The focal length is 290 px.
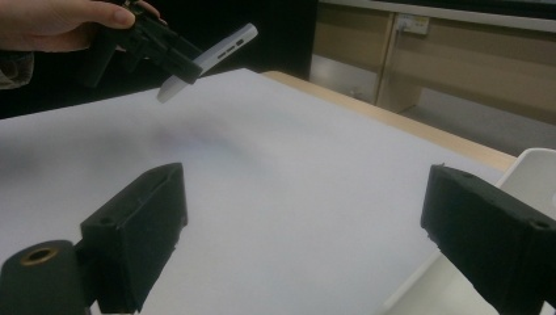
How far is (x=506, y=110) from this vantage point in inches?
53.87

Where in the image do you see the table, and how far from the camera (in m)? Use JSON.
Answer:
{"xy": [274, 164], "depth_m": 0.368}

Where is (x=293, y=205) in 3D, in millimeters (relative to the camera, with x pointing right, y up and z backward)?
(16, -51, -305)

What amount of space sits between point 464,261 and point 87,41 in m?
0.404

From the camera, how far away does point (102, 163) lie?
1.182ft

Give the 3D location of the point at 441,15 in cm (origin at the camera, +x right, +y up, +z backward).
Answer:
(79.0, 69.1, -136.9)

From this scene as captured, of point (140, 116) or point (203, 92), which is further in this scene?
point (203, 92)

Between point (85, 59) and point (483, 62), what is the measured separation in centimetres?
162.8

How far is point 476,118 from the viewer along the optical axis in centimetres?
203.7

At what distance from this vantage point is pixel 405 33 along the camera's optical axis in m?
1.567

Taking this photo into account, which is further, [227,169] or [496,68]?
[496,68]

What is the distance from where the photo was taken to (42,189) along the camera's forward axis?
31.6 centimetres

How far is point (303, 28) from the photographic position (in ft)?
4.750

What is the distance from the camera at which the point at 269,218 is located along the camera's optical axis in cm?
28.9

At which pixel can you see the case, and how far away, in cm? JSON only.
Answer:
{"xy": [210, 57], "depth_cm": 34.0}

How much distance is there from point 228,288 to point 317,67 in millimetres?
2870

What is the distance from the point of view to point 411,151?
40.0 cm

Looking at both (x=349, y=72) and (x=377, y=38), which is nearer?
(x=377, y=38)

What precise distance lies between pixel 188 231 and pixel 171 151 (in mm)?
152
